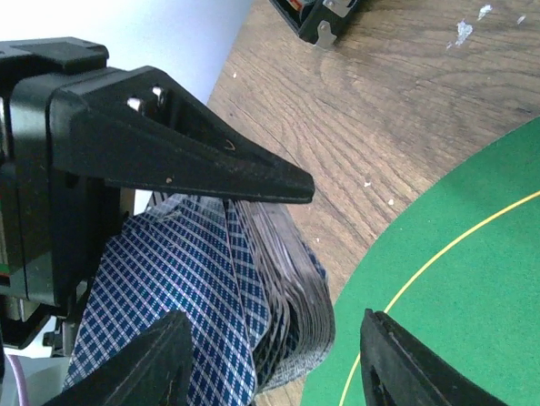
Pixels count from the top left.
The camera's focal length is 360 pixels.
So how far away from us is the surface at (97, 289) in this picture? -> 4.8 in.
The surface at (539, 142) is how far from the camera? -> 6.9 in.
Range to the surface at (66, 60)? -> 4.0 in.
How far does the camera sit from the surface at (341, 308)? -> 10.1 in.
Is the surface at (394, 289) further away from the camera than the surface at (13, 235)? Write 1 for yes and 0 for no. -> 1
